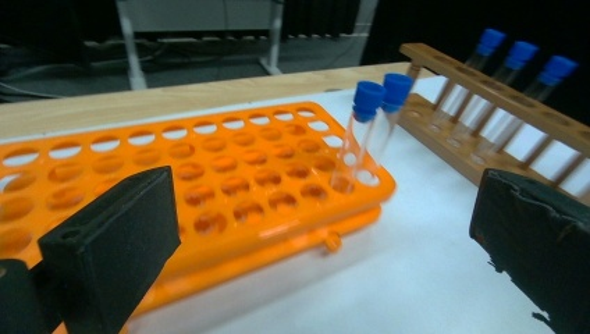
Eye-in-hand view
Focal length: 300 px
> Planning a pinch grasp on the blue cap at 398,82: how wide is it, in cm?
Looks like 1.3 centimeters.
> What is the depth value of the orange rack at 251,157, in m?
Looks like 0.216 meters.
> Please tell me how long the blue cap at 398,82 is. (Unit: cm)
Roughly 2.1 centimeters.
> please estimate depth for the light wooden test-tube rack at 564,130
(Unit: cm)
I'd estimate 23.7 centimeters.
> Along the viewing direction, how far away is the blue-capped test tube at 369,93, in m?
0.161 meters.
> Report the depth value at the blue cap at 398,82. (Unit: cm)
Depth: 16.8 centimeters.
